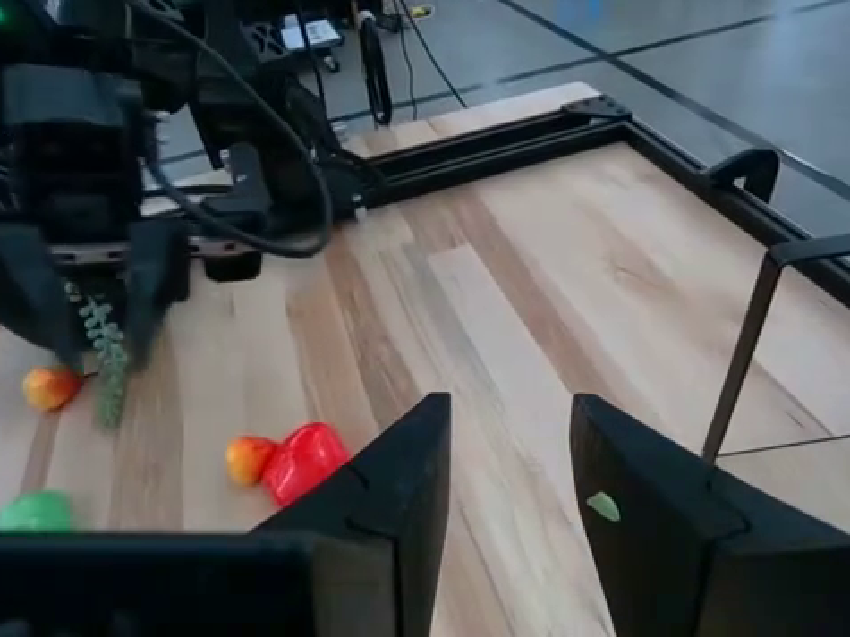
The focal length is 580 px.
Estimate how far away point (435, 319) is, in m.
0.47
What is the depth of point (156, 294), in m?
0.30
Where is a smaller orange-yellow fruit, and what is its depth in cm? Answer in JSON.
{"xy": [52, 383], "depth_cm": 43.0}
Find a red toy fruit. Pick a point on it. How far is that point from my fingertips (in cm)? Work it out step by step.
Where the fingertips would meet: at (514, 416), depth ≈ 10.9 cm
Red toy fruit: at (310, 455), depth ≈ 35.7 cm
Forward = object depth − fingertip depth = 35.7 − 10.9 = 24.8 cm
Right of the fingertips ≈ -10.1 cm
Down from the fingertips ≈ 6.6 cm
Total distance = √(forward² + right² + down²) = √(24.8² + (-10.1)² + 6.6²) = 27.6 cm
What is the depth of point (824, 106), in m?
2.62
